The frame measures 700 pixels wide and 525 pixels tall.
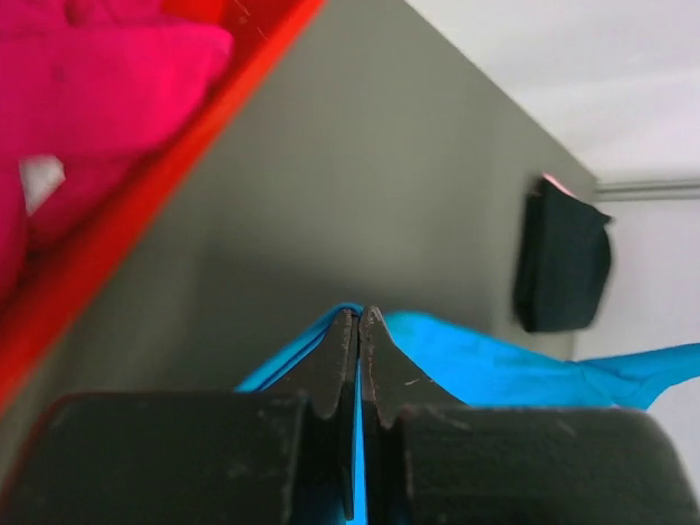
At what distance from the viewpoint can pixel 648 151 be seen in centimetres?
69.5

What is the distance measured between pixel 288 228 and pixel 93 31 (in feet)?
0.654

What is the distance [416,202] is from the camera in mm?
495

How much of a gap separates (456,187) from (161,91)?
0.380 m

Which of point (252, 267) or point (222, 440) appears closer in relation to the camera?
point (222, 440)

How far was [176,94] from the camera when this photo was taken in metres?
0.249

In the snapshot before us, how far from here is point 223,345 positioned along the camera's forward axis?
1.151 feet

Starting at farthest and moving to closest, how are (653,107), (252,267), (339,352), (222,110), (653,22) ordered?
(653,107)
(653,22)
(252,267)
(222,110)
(339,352)

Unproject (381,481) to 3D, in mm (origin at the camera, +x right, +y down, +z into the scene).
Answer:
(4, 28, 56)

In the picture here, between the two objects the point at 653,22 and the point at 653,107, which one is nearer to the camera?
the point at 653,22

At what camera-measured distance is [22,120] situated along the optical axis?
0.696 ft

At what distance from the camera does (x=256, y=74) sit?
0.270 m

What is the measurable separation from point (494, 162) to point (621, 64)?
17.9 centimetres

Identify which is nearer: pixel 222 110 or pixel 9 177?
pixel 9 177

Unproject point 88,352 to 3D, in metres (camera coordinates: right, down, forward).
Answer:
(-0.173, 0.059, 0.289)

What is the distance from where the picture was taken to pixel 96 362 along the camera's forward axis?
11.50 inches

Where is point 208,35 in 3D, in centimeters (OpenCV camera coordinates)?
(-8.4, -13.5, 25.8)

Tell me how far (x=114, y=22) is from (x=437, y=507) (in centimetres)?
28.3

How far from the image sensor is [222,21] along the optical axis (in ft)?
0.934

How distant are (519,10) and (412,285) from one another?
0.308 metres

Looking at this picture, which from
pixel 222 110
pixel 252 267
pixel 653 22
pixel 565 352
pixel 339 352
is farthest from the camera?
pixel 565 352

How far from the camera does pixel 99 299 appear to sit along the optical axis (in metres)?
0.291

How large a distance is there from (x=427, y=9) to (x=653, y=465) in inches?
20.79
